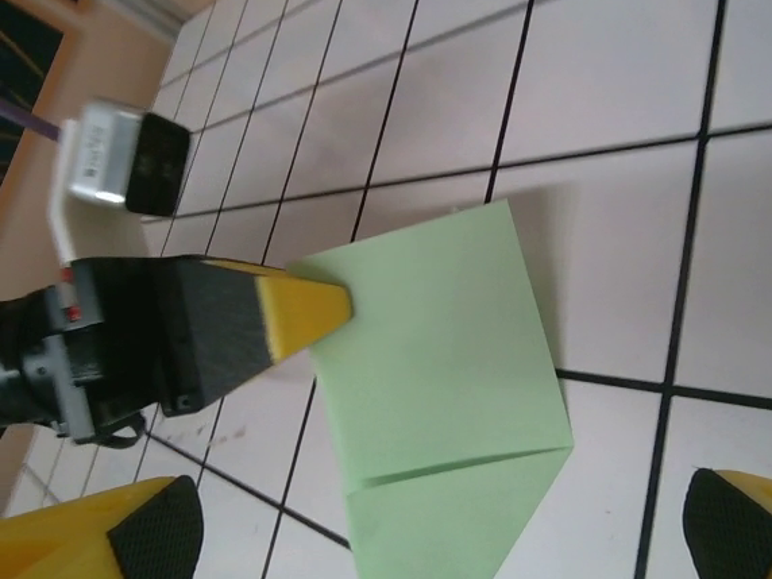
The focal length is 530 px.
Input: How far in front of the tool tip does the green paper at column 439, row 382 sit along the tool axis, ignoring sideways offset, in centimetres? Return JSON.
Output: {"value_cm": 12.0}
